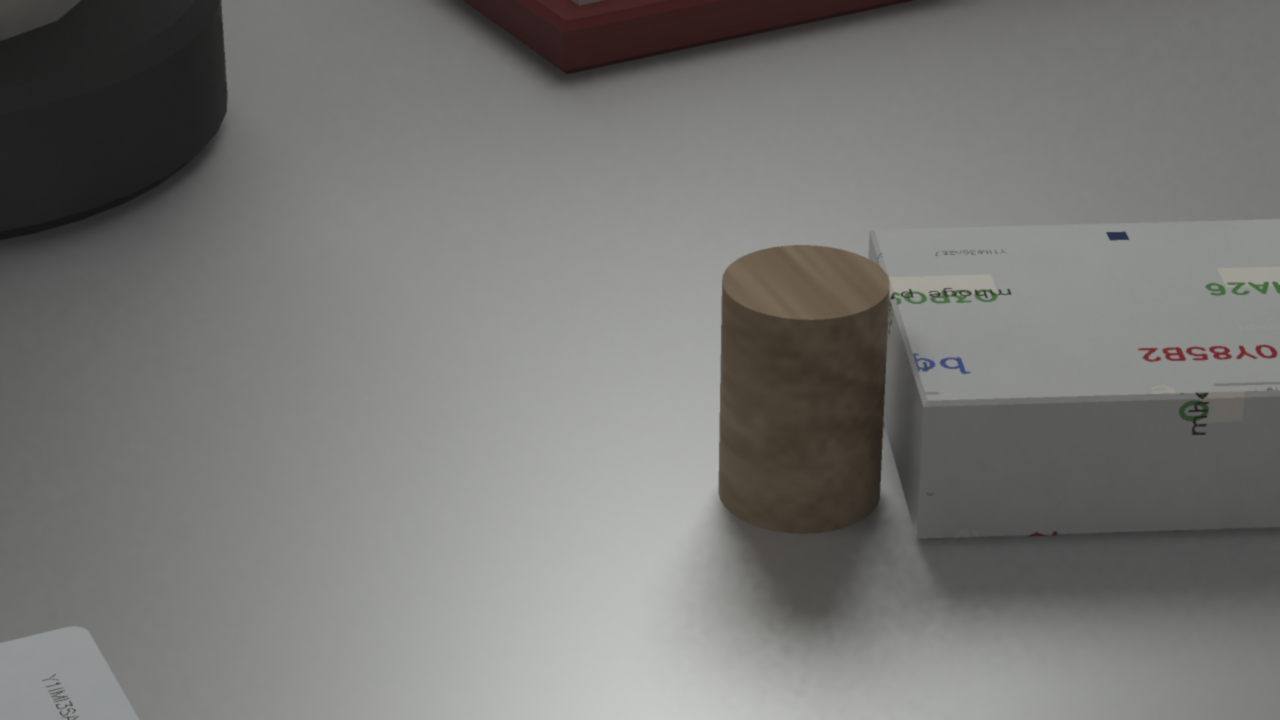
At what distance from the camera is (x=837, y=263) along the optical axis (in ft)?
1.805

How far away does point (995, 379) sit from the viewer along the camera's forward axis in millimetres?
543

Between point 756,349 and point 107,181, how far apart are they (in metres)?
0.191

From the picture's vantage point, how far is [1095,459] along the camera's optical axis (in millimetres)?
543

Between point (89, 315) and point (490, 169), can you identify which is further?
point (490, 169)

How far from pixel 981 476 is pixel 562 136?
0.649 ft

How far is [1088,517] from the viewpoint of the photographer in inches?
21.59

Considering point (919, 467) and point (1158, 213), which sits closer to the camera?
point (919, 467)

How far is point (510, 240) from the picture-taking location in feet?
2.163

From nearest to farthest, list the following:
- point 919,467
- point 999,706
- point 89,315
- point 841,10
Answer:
point 999,706 → point 919,467 → point 89,315 → point 841,10

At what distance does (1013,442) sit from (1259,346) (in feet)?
0.170

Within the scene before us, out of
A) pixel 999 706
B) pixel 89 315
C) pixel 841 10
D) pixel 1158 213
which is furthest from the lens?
pixel 841 10

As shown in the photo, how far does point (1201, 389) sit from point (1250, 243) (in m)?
0.063

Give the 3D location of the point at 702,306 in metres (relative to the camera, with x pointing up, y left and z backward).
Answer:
(0.011, -0.013, -0.632)

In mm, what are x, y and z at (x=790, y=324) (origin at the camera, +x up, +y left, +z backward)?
(6, -26, -531)

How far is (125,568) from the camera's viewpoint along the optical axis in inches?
21.26

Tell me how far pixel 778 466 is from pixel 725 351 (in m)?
0.023

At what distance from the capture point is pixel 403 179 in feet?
2.255

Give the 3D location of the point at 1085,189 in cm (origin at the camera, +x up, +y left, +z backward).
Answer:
(3.8, -10.0, -68.4)

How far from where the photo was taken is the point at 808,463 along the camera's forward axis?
544 millimetres

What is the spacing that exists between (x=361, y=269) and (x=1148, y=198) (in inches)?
6.98

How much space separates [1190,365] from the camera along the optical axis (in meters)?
0.548
